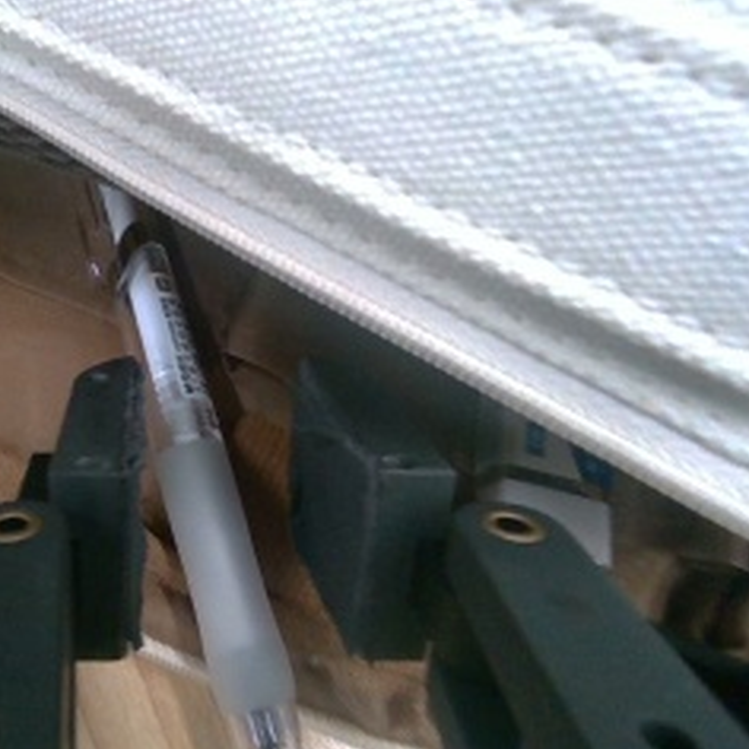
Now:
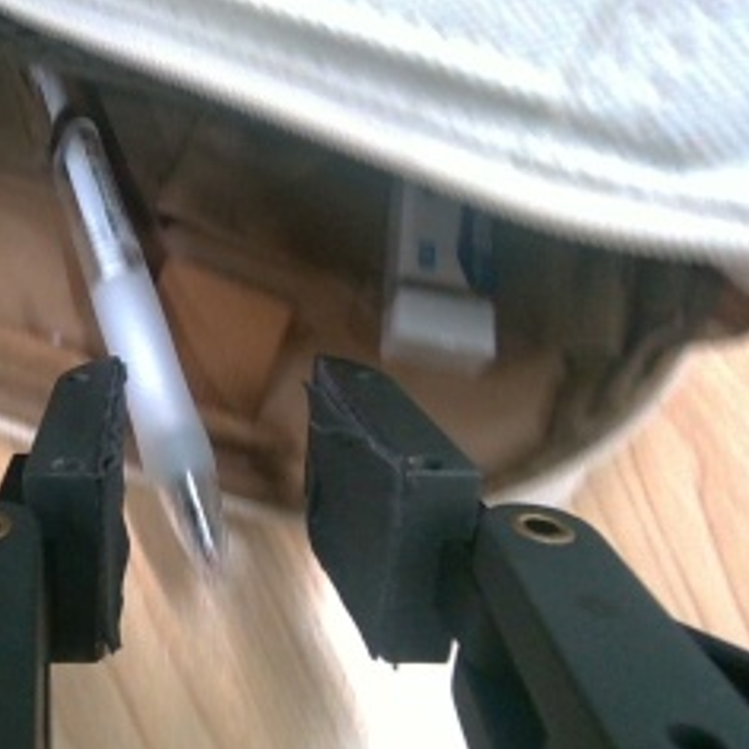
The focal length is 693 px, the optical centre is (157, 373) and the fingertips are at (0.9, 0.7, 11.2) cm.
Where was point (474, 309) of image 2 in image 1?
[588, 508]
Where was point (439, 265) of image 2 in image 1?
[549, 454]
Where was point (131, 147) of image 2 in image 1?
[198, 270]
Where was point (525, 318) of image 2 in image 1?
[639, 526]
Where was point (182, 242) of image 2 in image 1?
[251, 390]
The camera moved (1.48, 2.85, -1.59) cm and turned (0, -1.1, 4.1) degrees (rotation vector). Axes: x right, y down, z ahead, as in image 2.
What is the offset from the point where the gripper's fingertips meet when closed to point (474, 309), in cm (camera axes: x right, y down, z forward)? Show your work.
In image 1: (588, 508)
Lens distortion: small
With the camera's turn undone = (588, 508) rotated by (0, 1.1, -4.1) degrees = (615, 478)
Parallax in y = 478 - 309 = 169 px
Pixels from centre = 478 - 373 = 105 px
Depth = (focal length · move down - pixels from centre · move ahead) / parallax = (693 · 2.85 - 105 · (-1.59)) / 169 = (1975.05 - (-166.95)) / 169 = 2142 / 169 = 12.7 cm
Right of the camera = (x - centre x) · depth / focal length = (474 - 157) · 12.7 / 693 = 5.8 cm
Down from the camera = (y - centre y) · depth / focal length = (309 - 373) · 12.7 / 693 = -1.2 cm
From the fingertips = (right, down, depth) - fingertips = (5.8, -1.2, 12.7) - (0.9, 0.7, 11.2) = (4.9, -1.9, 1.5) cm
Between the fingers? no
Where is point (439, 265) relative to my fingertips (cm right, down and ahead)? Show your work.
In image 1: (549, 454)
Lens distortion: small
With the camera's turn undone = (549, 454) rotated by (0, 1.1, -4.1) degrees = (572, 426)
Parallax in y = 426 - 265 = 161 px
Pixels from centre = 426 - 373 = 53 px
Depth = (focal length · move down - pixels from centre · move ahead) / parallax = (693 · 2.85 - 53 · (-1.59)) / 161 = (1975.05 - (-84.27)) / 161 = 2059.32 / 161 = 12.8 cm
Right of the camera = (x - centre x) · depth / focal length = (439 - 157) · 12.8 / 693 = 5.2 cm
Down from the camera = (y - centre y) · depth / focal length = (265 - 373) · 12.8 / 693 = -2.0 cm
From the fingertips = (right, down, depth) - fingertips = (5.2, -2.0, 12.8) - (0.9, 0.7, 11.2) = (4.3, -2.7, 1.6) cm
Between the fingers? no
